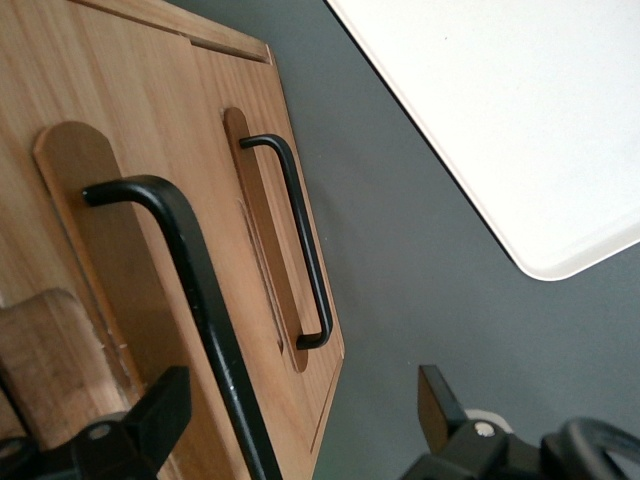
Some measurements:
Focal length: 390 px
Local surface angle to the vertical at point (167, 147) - 2 degrees
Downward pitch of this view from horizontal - 66 degrees
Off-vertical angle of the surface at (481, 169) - 90 degrees
